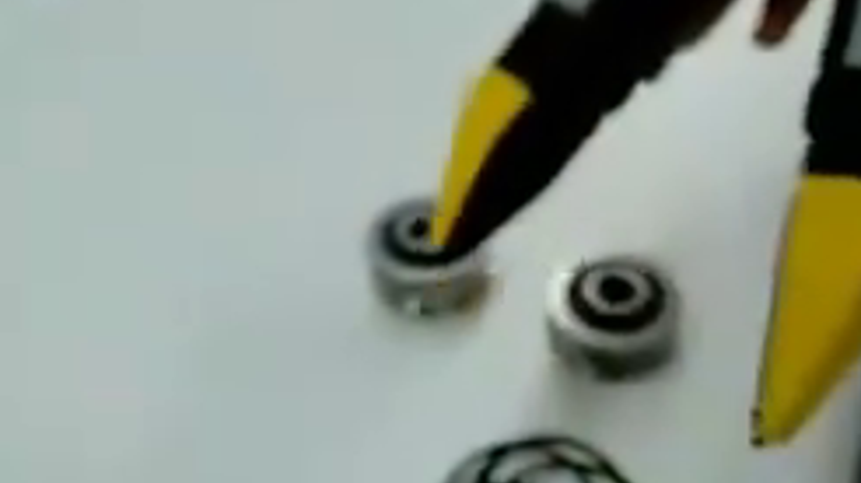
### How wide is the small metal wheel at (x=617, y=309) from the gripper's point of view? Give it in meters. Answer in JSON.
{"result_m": 0.039}

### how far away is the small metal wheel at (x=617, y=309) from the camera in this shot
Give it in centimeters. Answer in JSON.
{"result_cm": 21.5}

